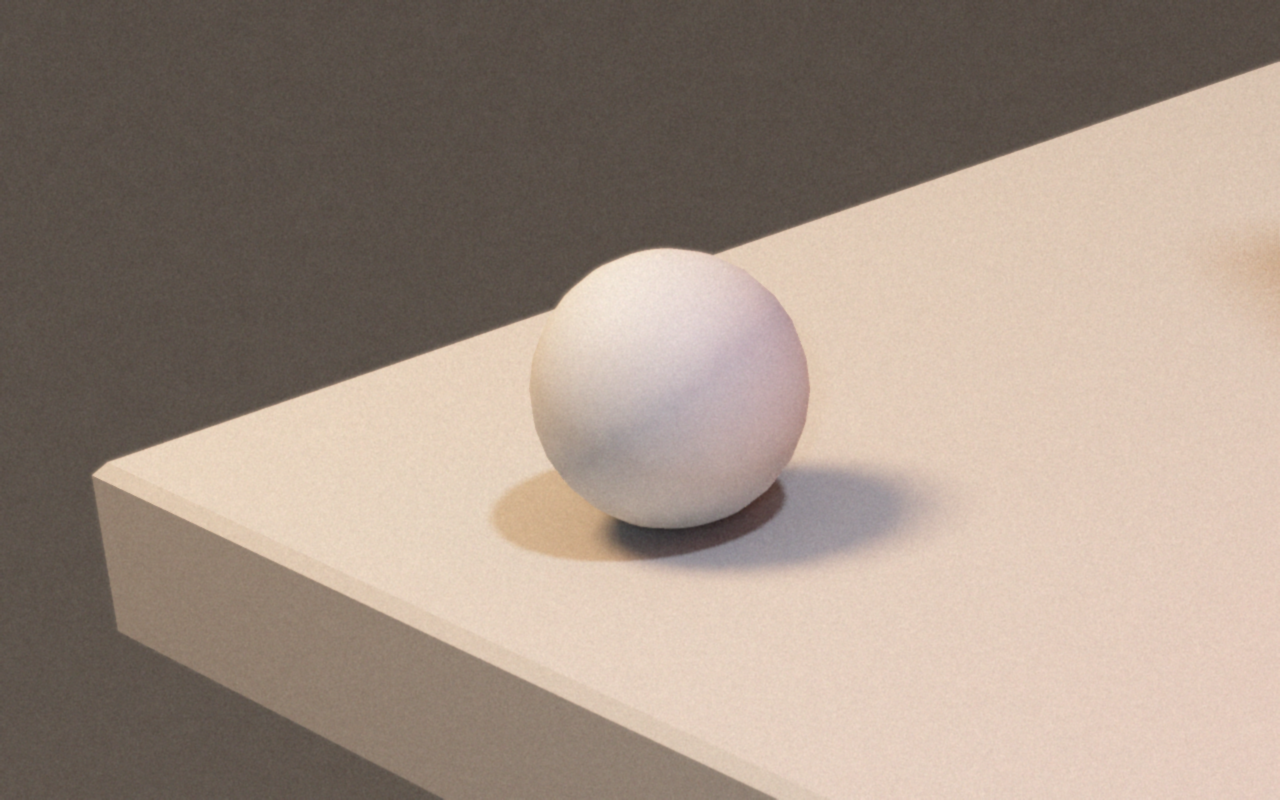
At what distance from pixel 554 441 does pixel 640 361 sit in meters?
0.019

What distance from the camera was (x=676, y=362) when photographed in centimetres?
76.7

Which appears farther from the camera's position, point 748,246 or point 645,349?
point 748,246

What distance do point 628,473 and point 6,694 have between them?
2.143 metres

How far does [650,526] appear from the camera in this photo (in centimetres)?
78.4

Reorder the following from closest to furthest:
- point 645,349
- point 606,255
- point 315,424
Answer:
1. point 645,349
2. point 315,424
3. point 606,255

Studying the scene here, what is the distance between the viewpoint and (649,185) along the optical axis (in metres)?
3.560

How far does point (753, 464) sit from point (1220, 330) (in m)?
0.099

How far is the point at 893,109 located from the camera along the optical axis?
11.970 feet

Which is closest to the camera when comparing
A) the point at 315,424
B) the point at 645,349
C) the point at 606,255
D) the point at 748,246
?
the point at 645,349

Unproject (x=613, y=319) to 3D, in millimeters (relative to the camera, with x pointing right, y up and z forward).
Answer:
(-4, 11, 771)

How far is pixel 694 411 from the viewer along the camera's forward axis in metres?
0.767

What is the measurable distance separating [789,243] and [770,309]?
12.6 centimetres

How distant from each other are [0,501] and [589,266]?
448 mm

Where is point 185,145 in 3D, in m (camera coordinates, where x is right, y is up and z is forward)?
(-0.310, 0.174, 3.770)

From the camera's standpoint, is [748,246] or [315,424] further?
[748,246]

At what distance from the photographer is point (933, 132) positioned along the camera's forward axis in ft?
11.782

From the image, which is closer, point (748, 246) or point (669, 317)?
point (669, 317)

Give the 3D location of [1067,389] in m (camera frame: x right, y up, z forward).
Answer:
(0.064, 0.002, 0.824)

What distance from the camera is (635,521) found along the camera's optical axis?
2.567ft

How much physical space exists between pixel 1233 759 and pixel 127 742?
2142 mm

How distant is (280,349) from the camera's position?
334.7 cm

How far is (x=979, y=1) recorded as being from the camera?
12.662ft
